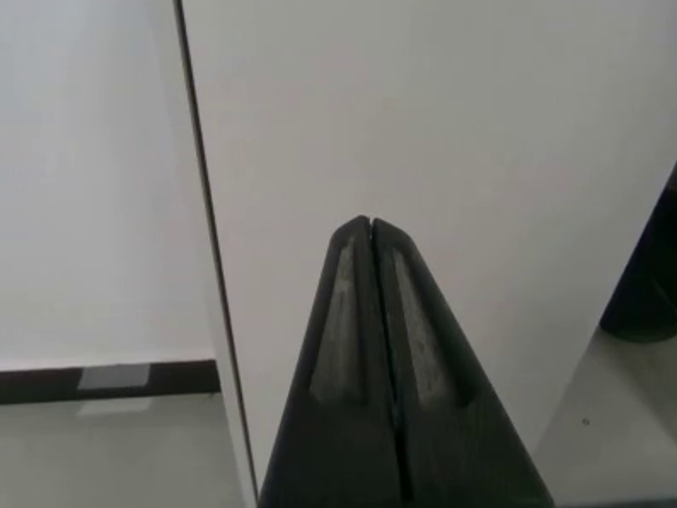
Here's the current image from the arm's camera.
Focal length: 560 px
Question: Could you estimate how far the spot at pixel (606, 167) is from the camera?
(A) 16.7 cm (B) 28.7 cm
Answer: B

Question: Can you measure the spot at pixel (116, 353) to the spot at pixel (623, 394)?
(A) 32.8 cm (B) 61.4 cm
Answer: B

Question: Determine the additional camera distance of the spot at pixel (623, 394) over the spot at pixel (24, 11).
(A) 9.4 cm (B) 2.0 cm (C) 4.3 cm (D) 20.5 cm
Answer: D

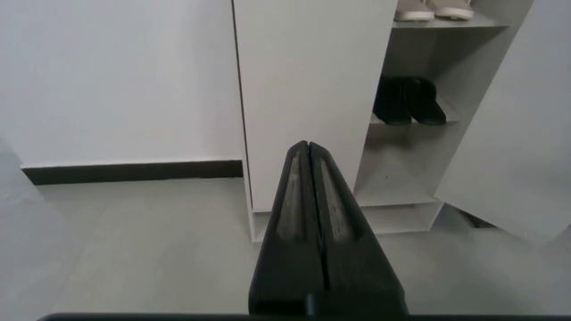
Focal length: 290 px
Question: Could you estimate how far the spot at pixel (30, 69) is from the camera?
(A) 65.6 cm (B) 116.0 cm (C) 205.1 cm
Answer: A

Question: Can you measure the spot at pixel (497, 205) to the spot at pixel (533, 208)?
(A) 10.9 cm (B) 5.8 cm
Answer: B

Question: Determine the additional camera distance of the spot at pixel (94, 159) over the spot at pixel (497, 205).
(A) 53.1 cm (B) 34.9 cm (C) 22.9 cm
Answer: C

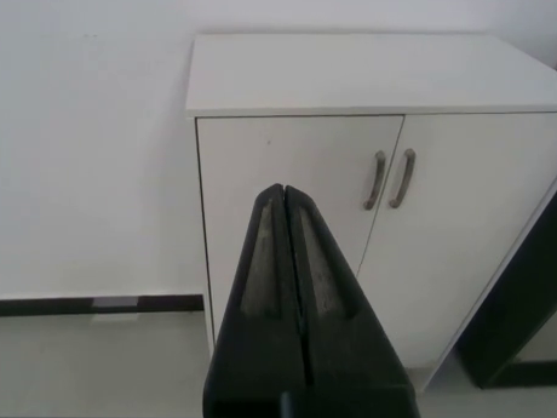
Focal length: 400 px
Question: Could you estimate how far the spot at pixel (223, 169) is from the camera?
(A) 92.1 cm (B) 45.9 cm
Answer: B

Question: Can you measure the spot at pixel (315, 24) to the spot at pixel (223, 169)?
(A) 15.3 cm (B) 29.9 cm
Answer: B

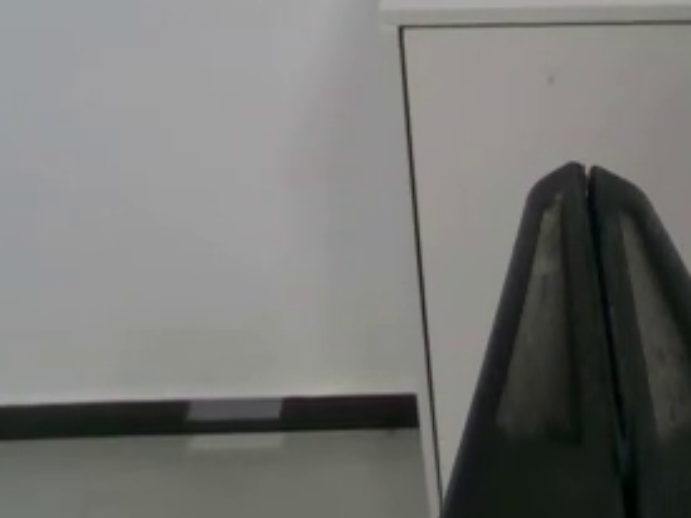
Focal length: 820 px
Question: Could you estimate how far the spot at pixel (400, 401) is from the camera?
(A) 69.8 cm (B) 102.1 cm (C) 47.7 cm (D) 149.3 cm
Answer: B

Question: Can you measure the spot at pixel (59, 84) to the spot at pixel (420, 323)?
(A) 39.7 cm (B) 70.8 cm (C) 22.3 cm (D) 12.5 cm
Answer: A

